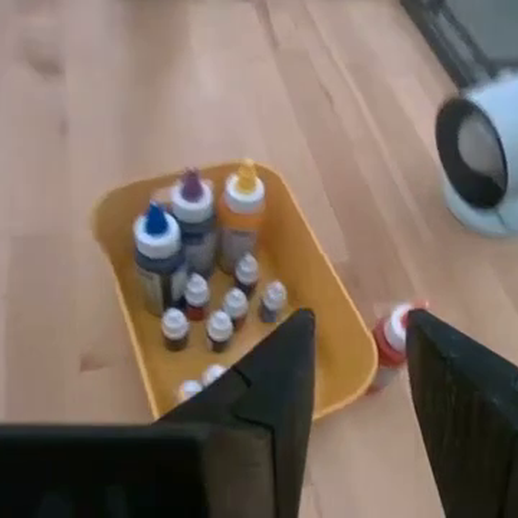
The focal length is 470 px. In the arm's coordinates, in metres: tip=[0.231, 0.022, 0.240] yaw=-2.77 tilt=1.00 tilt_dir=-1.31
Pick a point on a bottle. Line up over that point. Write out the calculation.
Bottle: pixel (160, 266)
Going straight down, the gripper lands at: (271, 508)
Offset right in the image ≈ -0.088 m
Offset up in the image ≈ 0.128 m
Image right, in the arm's axes = (cos(yaw), sin(yaw)) = (cos(-2.77), sin(-2.77)) = (-0.932, -0.363)
Image up, in the arm's axes = (-sin(yaw), cos(yaw)) = (0.363, -0.932)
Move = offset right × image right + offset up × image up = -0.088 × (-0.932, -0.363) + 0.128 × (0.363, -0.932) = (0.128, -0.087) m
Goal = tip + move = (0.231, 0.022) + (0.128, -0.087) = (0.359, -0.065) m
Length of the move = √(0.128² + (-0.087)²) = 0.155 m
Lined up before the move (within 0.02 m)? 0.155 ≥ 0.02, so no
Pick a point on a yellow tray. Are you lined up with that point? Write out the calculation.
Yellow tray: pixel (291, 256)
Going straight down, the gripper lands at: (271, 508)
Offset right in the image ≈ 0.001 m
Offset up in the image ≈ 0.171 m
Image right, in the arm's axes = (cos(yaw), sin(yaw)) = (cos(-2.77), sin(-2.77)) = (-0.932, -0.363)
Image up, in the arm's axes = (-sin(yaw), cos(yaw)) = (0.363, -0.932)
Move = offset right × image right + offset up × image up = 0.001 × (-0.932, -0.363) + 0.171 × (0.363, -0.932) = (0.061, -0.160) m
Goal = tip + move = (0.231, 0.022) + (0.061, -0.160) = (0.292, -0.138) m
Length of the move = √(0.061² + (-0.160)²) = 0.171 m
Lined up (within 0.02 m)? 0.171 ≥ 0.02, so no
